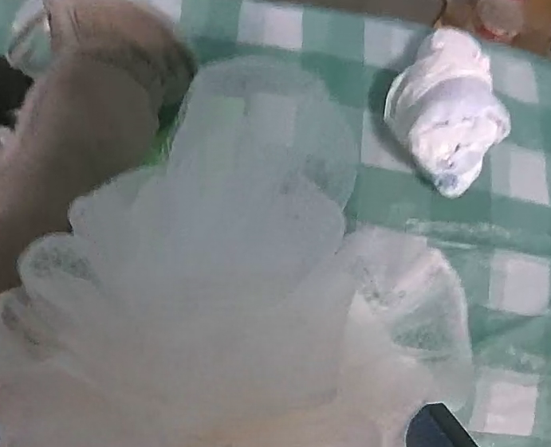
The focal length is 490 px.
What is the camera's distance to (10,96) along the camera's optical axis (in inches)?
7.76

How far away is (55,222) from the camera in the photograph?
141mm

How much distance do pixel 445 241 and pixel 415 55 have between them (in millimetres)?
102

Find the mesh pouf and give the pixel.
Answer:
(217,361)

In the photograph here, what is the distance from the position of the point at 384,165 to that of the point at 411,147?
0.113 ft

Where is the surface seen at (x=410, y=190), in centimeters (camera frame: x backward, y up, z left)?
(-22.8, 1.7, -6.4)

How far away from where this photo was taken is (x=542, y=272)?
218mm

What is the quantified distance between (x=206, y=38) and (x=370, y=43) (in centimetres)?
8.7

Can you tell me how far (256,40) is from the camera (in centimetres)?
24.8

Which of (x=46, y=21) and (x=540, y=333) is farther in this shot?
(x=540, y=333)

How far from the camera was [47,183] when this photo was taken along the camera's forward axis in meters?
0.144

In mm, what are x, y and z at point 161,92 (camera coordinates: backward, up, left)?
(-177, 50, 42)

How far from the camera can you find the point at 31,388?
0.323 feet

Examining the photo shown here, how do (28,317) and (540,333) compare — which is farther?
(540,333)

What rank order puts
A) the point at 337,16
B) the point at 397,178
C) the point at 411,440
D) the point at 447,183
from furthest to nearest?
1. the point at 337,16
2. the point at 397,178
3. the point at 447,183
4. the point at 411,440

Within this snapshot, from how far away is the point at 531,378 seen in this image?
203mm

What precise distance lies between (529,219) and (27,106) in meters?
0.232

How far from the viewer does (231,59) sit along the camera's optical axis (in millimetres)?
244
